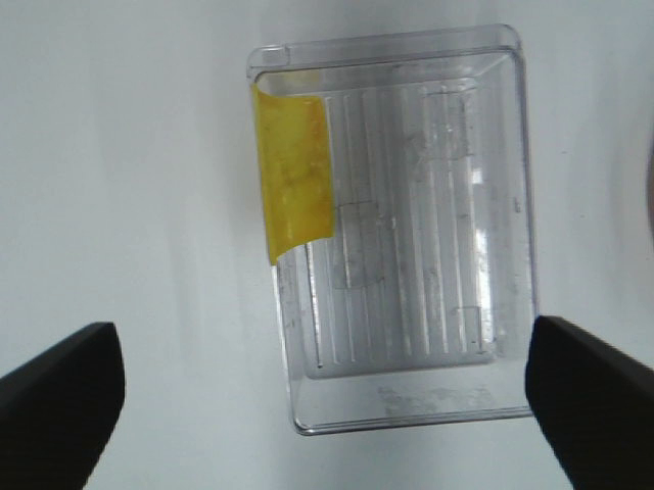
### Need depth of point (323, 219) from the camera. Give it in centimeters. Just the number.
29.1

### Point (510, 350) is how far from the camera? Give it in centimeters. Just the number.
31.0

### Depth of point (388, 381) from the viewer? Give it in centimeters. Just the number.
31.1

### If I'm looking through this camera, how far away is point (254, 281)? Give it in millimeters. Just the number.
302

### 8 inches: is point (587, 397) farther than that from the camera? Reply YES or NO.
NO.

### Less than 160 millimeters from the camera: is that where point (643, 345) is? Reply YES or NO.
NO.

